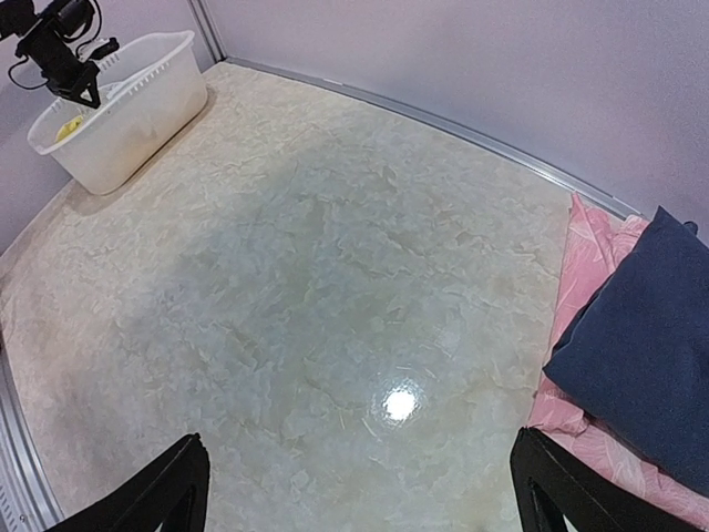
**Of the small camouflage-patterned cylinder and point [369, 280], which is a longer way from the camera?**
Small camouflage-patterned cylinder not found.

**I wonder if point [127, 109] is further away from the camera than the folded navy garment.**
Yes.

